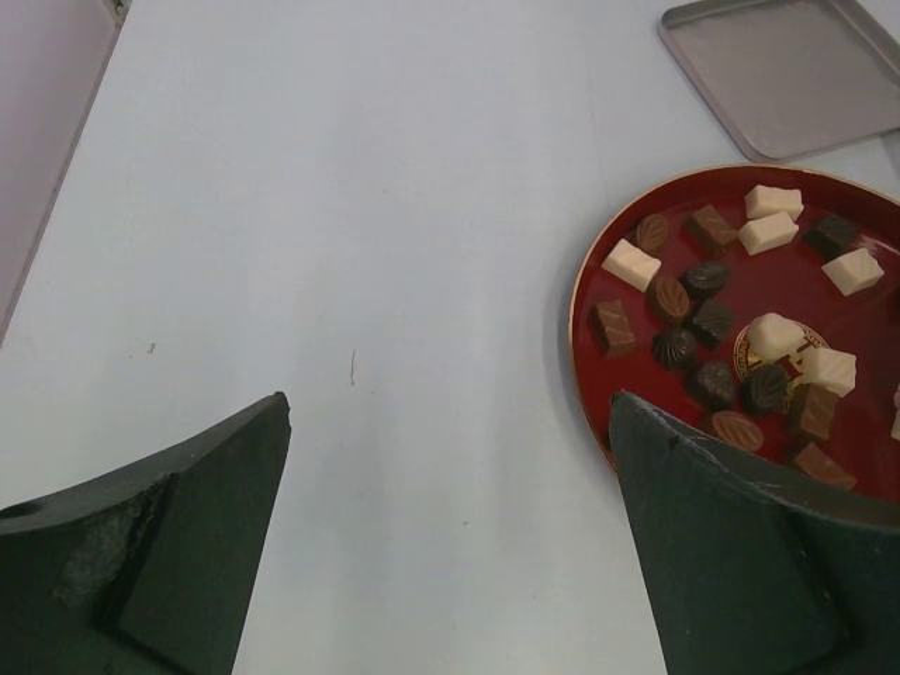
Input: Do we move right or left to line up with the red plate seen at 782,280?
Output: right
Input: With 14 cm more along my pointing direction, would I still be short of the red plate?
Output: yes
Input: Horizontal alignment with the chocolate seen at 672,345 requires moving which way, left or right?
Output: right
